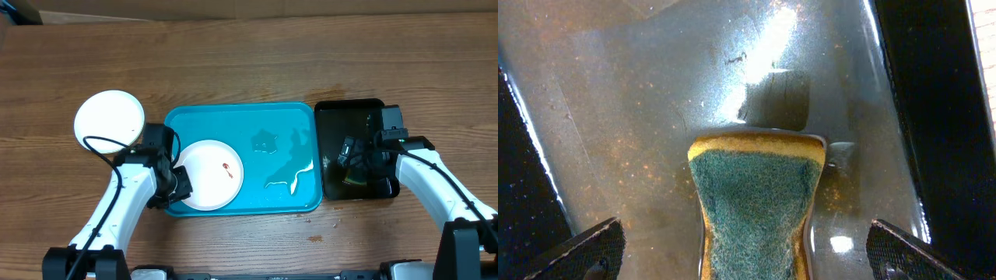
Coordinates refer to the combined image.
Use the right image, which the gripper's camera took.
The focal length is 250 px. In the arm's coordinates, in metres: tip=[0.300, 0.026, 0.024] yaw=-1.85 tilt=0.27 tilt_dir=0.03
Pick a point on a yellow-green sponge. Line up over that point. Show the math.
Yellow-green sponge: pixel (759, 194)
Spot straight below the gripper: (746, 220)
Gap right in the image ≈ 0.005 m
Gap up in the image ≈ 0.011 m
Image right, in the arm's axes = (cos(yaw), sin(yaw)) = (cos(-1.85), sin(-1.85)) = (-0.276, -0.961)
Image up, in the arm's axes = (-sin(yaw), cos(yaw)) = (0.961, -0.276)
Move = gap right · image right + gap up · image up = 0.005 · (-0.276, -0.961) + 0.011 · (0.961, -0.276) = (0.009, -0.008) m
Target = tip + move = (0.300, 0.026) + (0.009, -0.008) = (0.309, 0.018) m
Length of the move = √(0.009² + (-0.008)²) = 0.012 m
Lined up to begin with (within 0.02 m)? 0.012 < 0.02, so yes
